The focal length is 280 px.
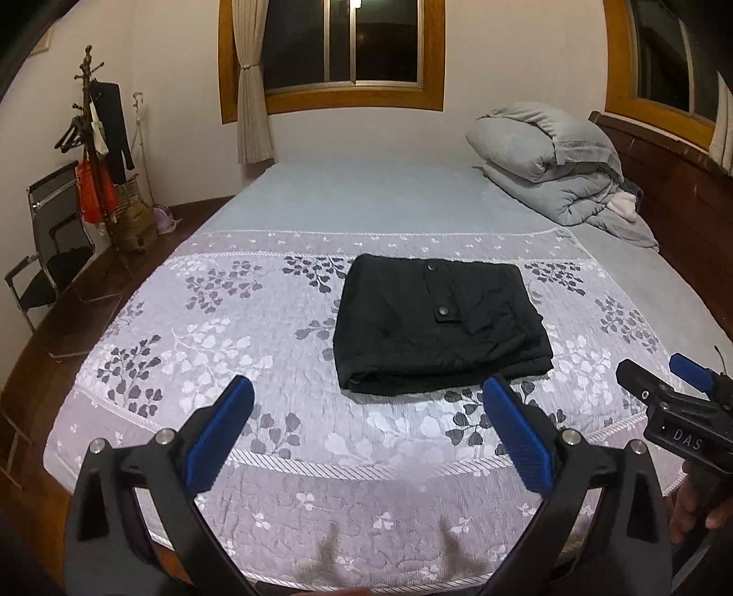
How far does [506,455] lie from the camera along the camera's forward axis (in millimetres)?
286

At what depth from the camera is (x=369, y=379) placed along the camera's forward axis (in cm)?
34.2

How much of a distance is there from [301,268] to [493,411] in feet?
1.857

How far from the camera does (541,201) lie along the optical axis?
91.4cm

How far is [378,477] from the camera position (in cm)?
27.4

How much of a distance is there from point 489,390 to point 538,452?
0.145ft

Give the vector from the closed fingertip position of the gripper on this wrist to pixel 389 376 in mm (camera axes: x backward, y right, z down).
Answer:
(-206, 26, 56)

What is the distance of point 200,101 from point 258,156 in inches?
30.66

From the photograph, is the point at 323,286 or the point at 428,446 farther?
the point at 323,286

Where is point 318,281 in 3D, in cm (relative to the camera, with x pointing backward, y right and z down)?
(-57.4, -10.3, -4.1)

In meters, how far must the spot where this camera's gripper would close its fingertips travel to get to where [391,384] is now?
0.234

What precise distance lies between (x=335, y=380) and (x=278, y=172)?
1302mm

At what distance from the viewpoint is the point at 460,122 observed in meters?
1.712

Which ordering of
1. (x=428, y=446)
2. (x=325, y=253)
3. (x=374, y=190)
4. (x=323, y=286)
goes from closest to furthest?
(x=428, y=446), (x=323, y=286), (x=325, y=253), (x=374, y=190)

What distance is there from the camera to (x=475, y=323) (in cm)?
37.4

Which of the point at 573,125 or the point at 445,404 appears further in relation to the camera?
the point at 573,125

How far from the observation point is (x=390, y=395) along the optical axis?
1.173ft

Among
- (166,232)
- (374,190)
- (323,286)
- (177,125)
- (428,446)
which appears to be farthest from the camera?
(166,232)

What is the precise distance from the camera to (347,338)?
352mm

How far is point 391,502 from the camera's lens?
25.0cm

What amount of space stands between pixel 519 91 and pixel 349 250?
2049 mm

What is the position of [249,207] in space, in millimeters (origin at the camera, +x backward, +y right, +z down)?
(-954, -446, -351)

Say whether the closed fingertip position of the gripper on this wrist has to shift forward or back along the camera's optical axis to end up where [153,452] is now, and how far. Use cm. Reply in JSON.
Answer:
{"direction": "back", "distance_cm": 7.5}

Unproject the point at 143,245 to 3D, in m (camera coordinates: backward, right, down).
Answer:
(-1.682, -1.788, -0.440)

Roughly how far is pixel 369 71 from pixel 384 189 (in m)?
1.326

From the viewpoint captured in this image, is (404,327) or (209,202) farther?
(209,202)

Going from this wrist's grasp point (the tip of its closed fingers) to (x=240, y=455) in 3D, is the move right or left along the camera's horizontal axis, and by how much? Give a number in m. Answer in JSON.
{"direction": "left", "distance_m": 0.154}
